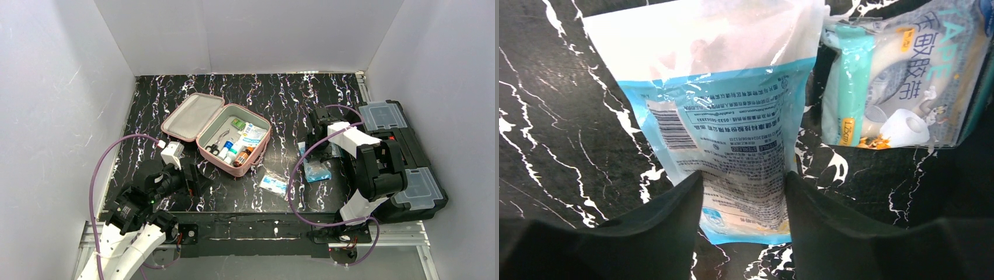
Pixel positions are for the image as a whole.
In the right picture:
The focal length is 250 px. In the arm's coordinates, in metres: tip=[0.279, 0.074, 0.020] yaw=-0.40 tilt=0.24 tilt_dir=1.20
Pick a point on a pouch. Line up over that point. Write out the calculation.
Pouch: pixel (727, 105)
Spot straight below the gripper: (733, 172)
Offset right in the image: about 0.000 m
Offset up in the image: about 0.056 m
Image right, in the arm's axes = (cos(yaw), sin(yaw)) = (cos(-0.40), sin(-0.40)) = (0.921, -0.389)
Image up, in the arm's axes = (-sin(yaw), cos(yaw)) = (0.389, 0.921)
Move = offset right * image right + offset up * image up = 0.000 * (0.921, -0.389) + 0.056 * (0.389, 0.921) = (0.022, 0.052) m
Target = tip + move = (0.279, 0.074) + (0.022, 0.052) = (0.301, 0.126) m
Distance to move = sqrt(0.022^2 + 0.052^2) = 0.056 m
Already lined up (within 0.02 m)? 0.056 >= 0.02, so no
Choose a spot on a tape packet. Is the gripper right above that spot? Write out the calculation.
Tape packet: pixel (902, 87)
Spot straight below the gripper: (733, 172)
Offset right in the image: about 0.073 m
Offset up in the image: about 0.058 m
Image right, in the arm's axes = (cos(yaw), sin(yaw)) = (cos(-0.40), sin(-0.40)) = (0.921, -0.389)
Image up, in the arm's axes = (-sin(yaw), cos(yaw)) = (0.389, 0.921)
Move = offset right * image right + offset up * image up = 0.073 * (0.921, -0.389) + 0.058 * (0.389, 0.921) = (0.090, 0.025) m
Target = tip + move = (0.279, 0.074) + (0.090, 0.025) = (0.369, 0.099) m
Distance to move = sqrt(0.090^2 + 0.025^2) = 0.093 m
Lined up (within 0.02 m)? 0.093 >= 0.02, so no
